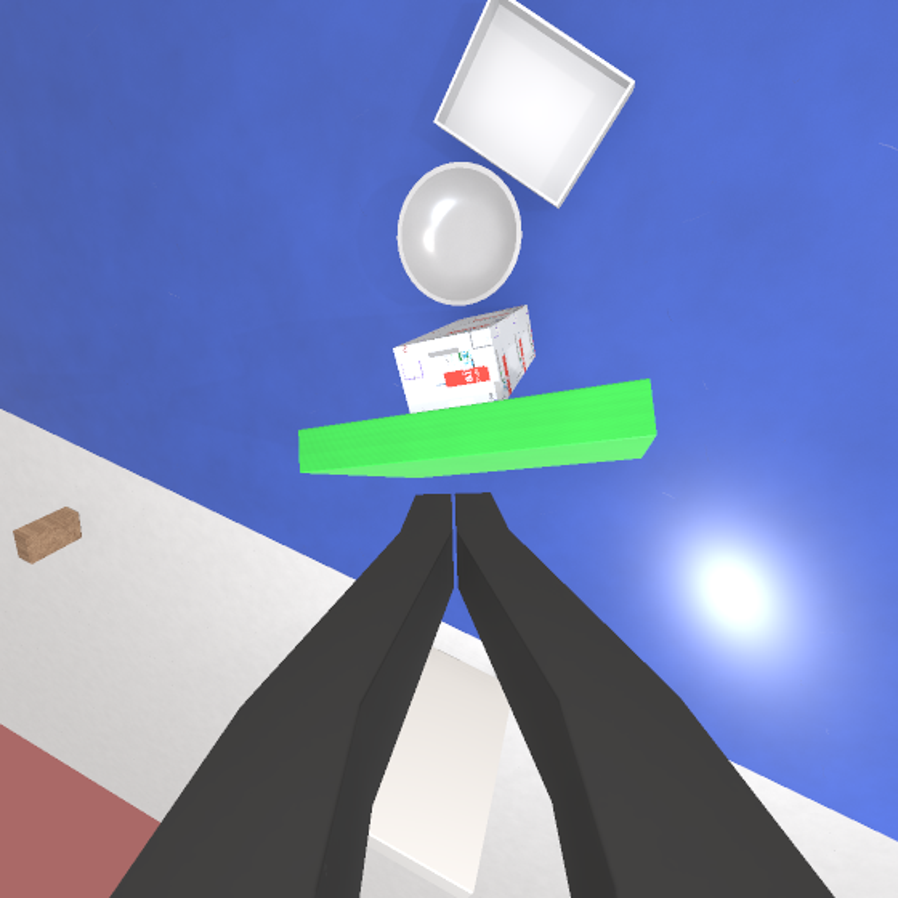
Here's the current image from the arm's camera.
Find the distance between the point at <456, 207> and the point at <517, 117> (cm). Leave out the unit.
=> 6.0
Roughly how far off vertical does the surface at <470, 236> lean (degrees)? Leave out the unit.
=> 90
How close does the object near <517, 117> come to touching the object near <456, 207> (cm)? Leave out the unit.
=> 0.9
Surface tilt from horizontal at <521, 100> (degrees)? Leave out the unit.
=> 0
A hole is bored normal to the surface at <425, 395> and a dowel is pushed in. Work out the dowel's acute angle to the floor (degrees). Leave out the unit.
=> 90
